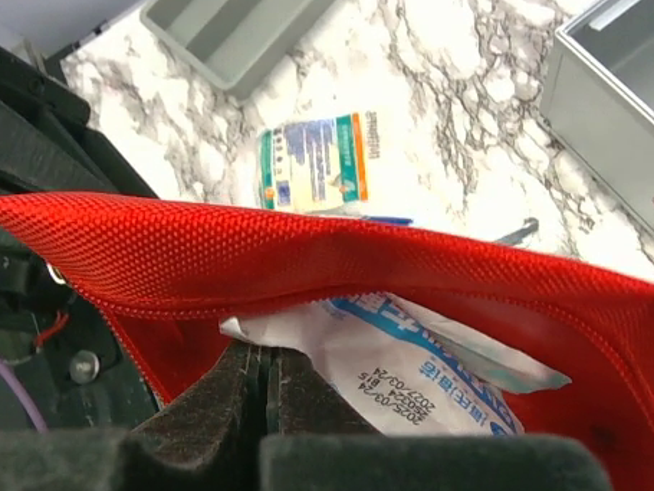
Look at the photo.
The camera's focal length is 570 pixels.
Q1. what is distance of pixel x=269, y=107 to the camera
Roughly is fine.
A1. In camera coordinates, pixel x=269, y=107 has a depth of 52 cm.

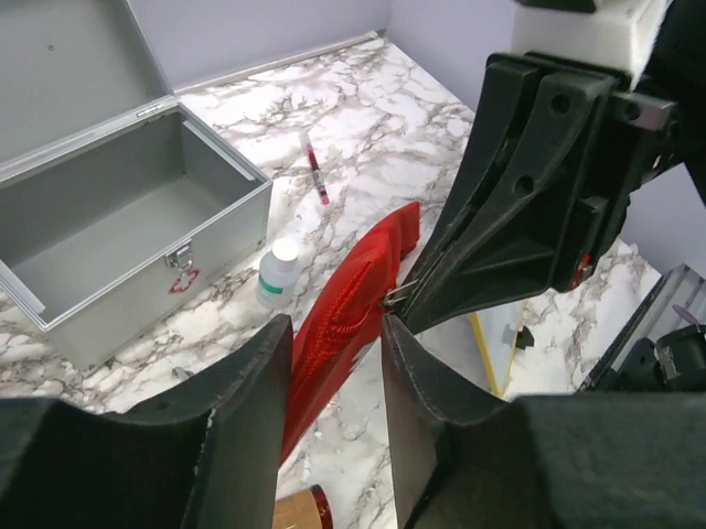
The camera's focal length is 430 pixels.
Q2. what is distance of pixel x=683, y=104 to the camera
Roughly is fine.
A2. In camera coordinates, pixel x=683, y=104 has a depth of 21 cm.

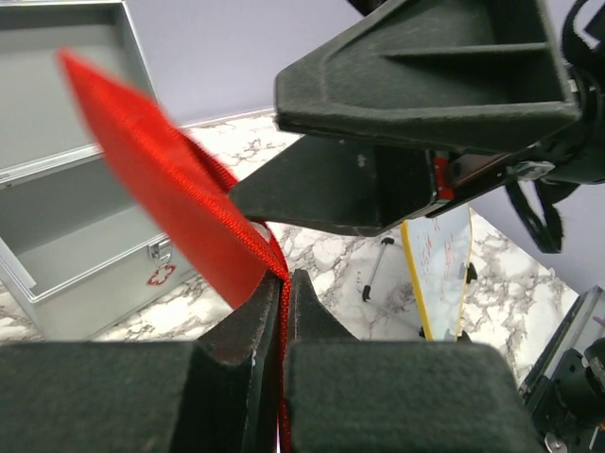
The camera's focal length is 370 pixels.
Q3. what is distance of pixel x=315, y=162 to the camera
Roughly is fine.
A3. In camera coordinates, pixel x=315, y=162 has a depth of 18 cm.

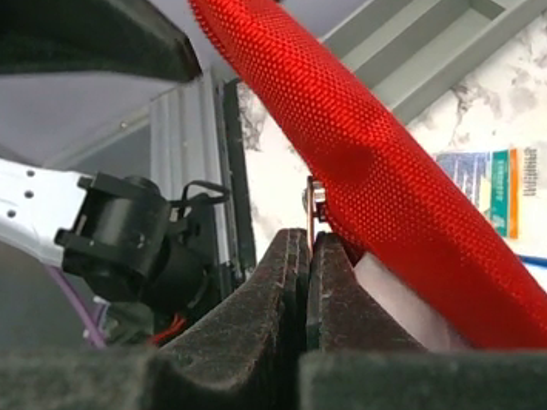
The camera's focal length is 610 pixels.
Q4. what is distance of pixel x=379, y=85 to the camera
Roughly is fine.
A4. In camera coordinates, pixel x=379, y=85 has a depth of 58 cm.

